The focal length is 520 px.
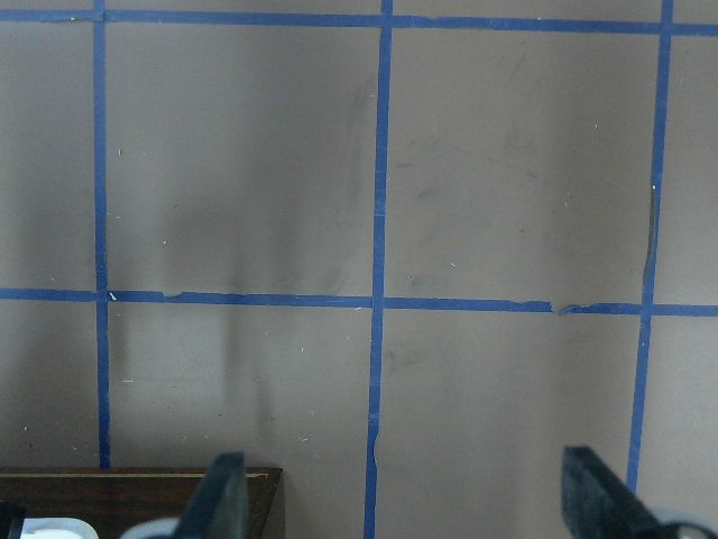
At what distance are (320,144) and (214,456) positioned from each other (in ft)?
0.976

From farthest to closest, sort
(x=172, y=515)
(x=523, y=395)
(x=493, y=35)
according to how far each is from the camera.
(x=523, y=395), (x=493, y=35), (x=172, y=515)

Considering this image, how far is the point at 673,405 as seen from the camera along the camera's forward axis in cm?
47.1

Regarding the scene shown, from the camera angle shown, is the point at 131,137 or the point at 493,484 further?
the point at 493,484

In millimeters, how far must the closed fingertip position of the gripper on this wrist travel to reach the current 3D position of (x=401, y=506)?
360

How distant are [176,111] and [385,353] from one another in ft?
0.911

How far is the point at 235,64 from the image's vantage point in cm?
44.3

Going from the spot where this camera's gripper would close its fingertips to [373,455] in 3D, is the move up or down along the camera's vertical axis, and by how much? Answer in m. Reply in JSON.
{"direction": "down", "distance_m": 0.111}

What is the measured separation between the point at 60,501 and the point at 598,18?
60.2cm

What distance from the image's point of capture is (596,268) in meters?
0.459

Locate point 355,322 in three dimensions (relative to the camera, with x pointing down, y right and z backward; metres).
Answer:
(0.046, -0.005, -0.465)

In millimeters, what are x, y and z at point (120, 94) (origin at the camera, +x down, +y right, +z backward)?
(-151, -205, -446)

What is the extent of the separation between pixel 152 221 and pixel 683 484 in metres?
0.538

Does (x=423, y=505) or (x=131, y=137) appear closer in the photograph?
(x=131, y=137)

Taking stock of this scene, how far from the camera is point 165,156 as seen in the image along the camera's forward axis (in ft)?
1.479

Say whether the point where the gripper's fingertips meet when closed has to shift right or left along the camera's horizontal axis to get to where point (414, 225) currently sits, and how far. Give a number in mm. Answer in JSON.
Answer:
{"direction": "right", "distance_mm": 35}

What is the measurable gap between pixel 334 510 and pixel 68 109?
1.403 ft

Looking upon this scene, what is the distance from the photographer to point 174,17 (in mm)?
440

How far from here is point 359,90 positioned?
1.460 ft

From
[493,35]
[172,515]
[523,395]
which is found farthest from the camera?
[523,395]

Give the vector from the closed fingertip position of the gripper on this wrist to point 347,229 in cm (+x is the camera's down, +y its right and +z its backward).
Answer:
(-9.4, -2.4, -29.6)

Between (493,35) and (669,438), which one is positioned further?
(669,438)

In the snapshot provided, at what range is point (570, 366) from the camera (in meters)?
0.468

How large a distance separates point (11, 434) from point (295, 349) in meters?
0.274

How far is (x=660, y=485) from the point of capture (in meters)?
0.479

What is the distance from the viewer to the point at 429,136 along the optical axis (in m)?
0.449

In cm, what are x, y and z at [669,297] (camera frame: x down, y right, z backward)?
(2.3, 27.4, -46.1)
